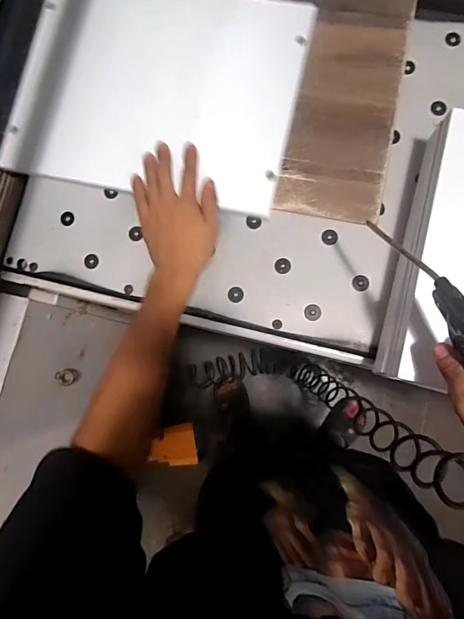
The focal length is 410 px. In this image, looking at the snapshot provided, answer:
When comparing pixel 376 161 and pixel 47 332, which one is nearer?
pixel 376 161

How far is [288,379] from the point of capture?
1420mm

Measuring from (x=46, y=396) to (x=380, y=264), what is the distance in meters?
0.58

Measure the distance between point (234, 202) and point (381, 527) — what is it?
39.0cm

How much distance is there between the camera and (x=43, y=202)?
0.56 metres

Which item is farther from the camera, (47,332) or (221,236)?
(47,332)

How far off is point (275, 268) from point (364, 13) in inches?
14.23

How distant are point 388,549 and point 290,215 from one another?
14.79 inches

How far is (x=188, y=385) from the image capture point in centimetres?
140.6

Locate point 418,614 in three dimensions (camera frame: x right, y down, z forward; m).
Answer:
(0.118, 0.193, 0.263)

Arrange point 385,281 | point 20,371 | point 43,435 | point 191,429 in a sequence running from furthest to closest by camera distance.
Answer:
point 191,429
point 43,435
point 20,371
point 385,281

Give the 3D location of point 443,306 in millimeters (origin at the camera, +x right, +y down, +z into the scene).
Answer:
(187, -3, 366)

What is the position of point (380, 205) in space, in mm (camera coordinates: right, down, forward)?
(189, -133, 526)

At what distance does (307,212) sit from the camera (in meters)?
0.53

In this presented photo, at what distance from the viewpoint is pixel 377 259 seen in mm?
519

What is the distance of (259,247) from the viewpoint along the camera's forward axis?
0.54 m

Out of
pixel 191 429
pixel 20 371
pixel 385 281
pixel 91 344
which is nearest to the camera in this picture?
pixel 385 281

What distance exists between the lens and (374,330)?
20.15 inches

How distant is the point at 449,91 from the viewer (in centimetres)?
54.0

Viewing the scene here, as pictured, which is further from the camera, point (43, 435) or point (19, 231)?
point (43, 435)

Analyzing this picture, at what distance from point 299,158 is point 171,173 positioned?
6.62 inches

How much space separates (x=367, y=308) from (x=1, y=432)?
54.8cm

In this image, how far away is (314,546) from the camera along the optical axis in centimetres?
30.3
